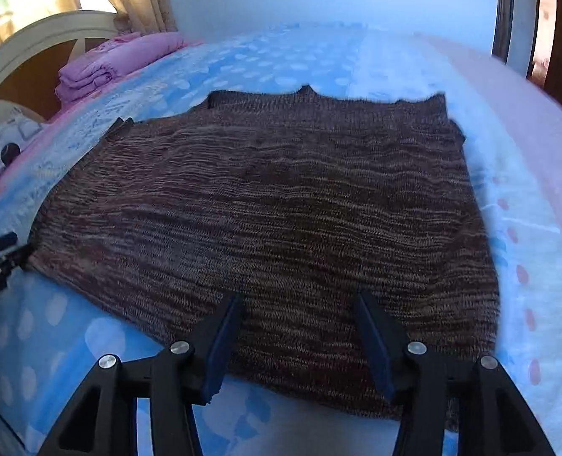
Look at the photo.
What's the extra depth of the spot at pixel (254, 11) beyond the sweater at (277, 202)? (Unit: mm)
1392 mm
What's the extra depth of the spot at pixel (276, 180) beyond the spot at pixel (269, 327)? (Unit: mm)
59 mm
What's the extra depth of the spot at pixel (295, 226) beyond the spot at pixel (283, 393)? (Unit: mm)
53 mm
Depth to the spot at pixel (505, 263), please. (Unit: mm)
109 mm
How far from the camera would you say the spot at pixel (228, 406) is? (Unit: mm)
93 mm
